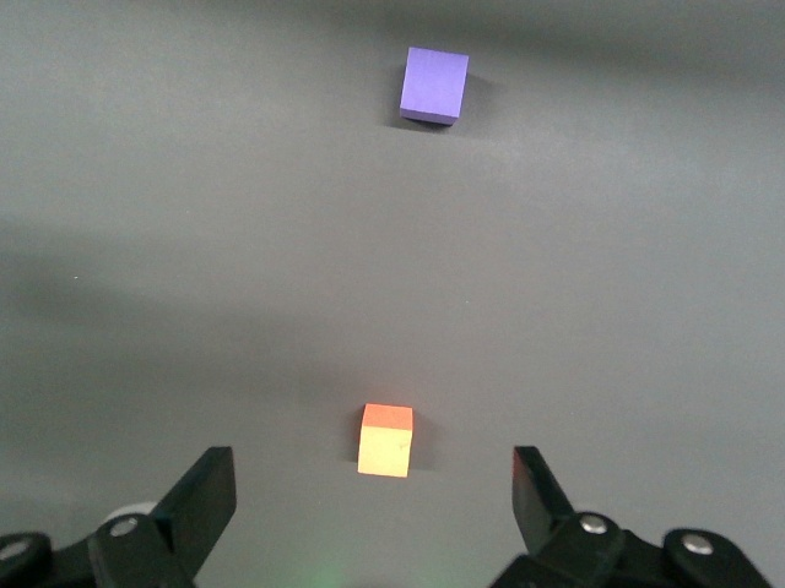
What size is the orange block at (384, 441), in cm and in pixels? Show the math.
Real size ≈ 8.7 cm
Edge pixels: (381, 476), (389, 404)
Apparent size = sqrt((389 - 381)^2 + (476 - 404)^2) = 72 px
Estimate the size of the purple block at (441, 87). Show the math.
Real size ≈ 6.2 cm
Edge pixels: (402, 81), (463, 91)
Apparent size = sqrt((463 - 402)^2 + (91 - 81)^2) = 62 px
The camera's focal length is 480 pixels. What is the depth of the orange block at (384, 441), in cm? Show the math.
Distance = focal length * real size / apparent size = 480 * 8.7 / 72 = 58.0 cm
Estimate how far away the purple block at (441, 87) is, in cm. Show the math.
Distance = focal length * real size / apparent size = 480 * 6.2 / 62 = 48.0 cm
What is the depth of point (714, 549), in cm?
9.2
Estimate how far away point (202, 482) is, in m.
0.13
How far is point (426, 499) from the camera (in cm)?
63.9
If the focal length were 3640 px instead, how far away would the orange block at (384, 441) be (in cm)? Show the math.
Distance = focal length * real size / apparent size = 3640 * 8.7 / 72 = 439.8 cm
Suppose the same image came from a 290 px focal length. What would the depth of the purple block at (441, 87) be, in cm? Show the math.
Distance = focal length * real size / apparent size = 290 * 6.2 / 62 = 29.0 cm
